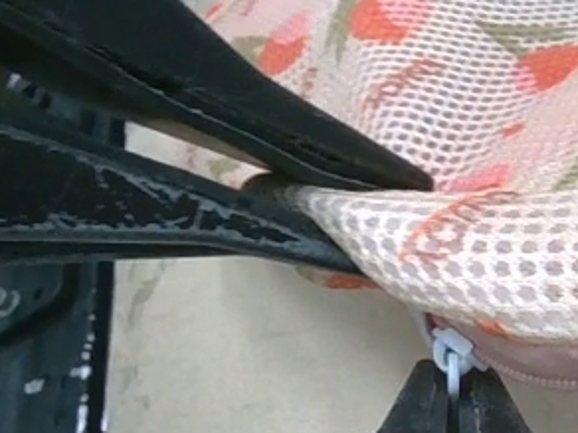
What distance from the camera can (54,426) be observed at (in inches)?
14.62

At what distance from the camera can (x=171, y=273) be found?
1.243ft

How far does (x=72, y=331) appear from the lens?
398mm

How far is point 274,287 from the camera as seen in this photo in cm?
32.8

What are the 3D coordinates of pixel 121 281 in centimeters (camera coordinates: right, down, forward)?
(-7.2, 3.0, 40.0)

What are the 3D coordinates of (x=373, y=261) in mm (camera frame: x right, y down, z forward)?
(12, 6, 120)

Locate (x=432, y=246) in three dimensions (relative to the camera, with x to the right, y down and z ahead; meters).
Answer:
(0.020, 0.004, 0.116)

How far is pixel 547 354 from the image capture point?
0.106 m

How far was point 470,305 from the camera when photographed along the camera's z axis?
0.362 feet

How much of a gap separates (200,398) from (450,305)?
22.6 centimetres

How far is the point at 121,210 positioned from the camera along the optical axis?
0.386 feet

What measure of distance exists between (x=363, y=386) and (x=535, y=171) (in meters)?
0.161

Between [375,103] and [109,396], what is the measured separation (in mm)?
233

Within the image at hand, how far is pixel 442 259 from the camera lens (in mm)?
114

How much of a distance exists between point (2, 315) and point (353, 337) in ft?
0.673

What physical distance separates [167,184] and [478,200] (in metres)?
0.043

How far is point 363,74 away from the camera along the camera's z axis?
179 mm
